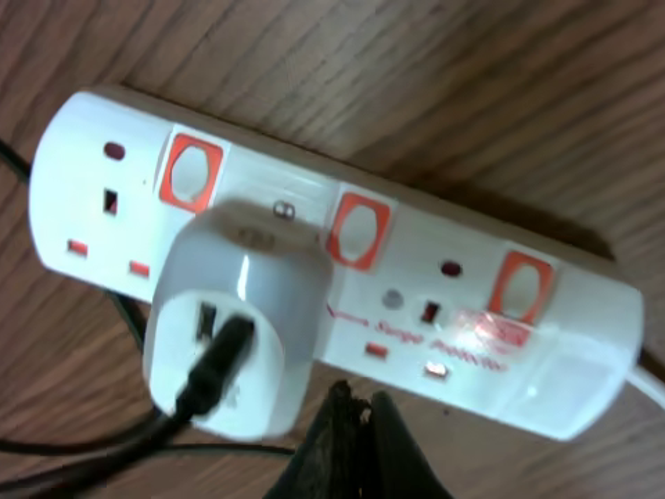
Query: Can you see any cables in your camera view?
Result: Yes, there are cables in view.
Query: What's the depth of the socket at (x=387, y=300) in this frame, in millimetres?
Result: Roughly 143 millimeters
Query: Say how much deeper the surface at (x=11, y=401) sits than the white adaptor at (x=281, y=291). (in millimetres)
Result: Roughly 128 millimeters
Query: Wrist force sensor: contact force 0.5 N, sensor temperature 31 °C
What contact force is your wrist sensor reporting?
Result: 0.5 N
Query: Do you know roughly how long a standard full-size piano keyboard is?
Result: A standard 88-key piano keyboard is about 1.2 metres long.
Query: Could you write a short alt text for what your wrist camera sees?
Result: A white power strip with a plugged-in adaptor, seen from above on a wood-grain surface.
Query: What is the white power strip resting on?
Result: The power strip is resting on a brown wood-grain surface.
